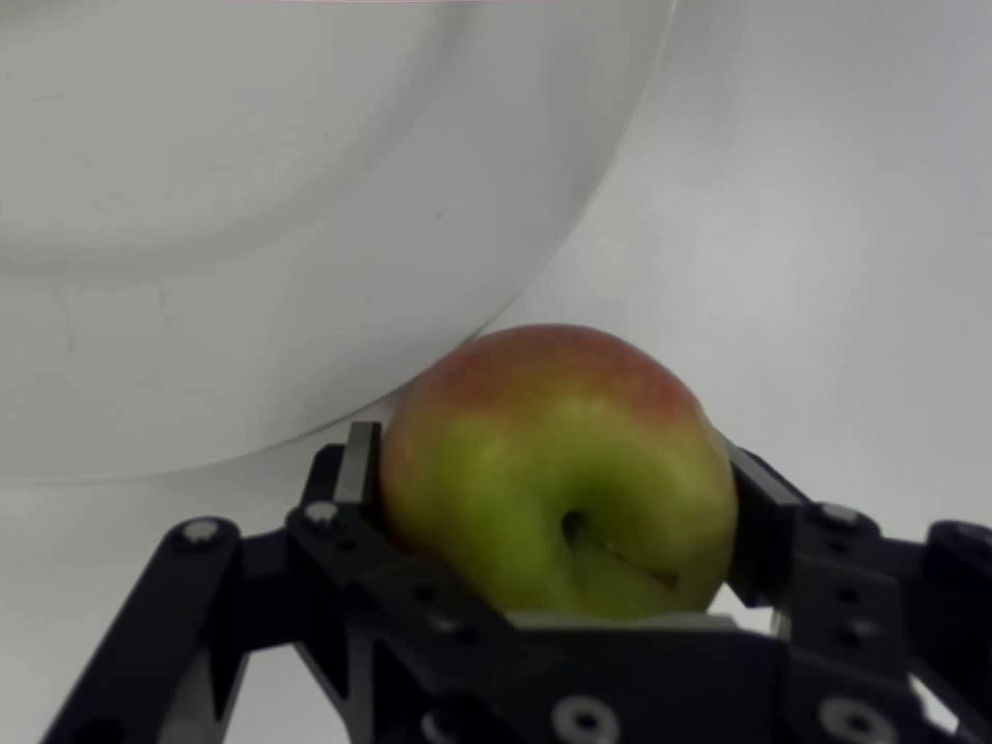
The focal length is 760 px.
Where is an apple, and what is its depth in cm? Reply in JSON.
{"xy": [548, 469], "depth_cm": 12.8}
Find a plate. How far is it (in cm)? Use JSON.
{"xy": [78, 383], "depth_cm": 17.5}
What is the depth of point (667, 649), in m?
0.097
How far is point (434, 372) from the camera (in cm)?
14.6
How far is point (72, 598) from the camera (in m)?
0.184
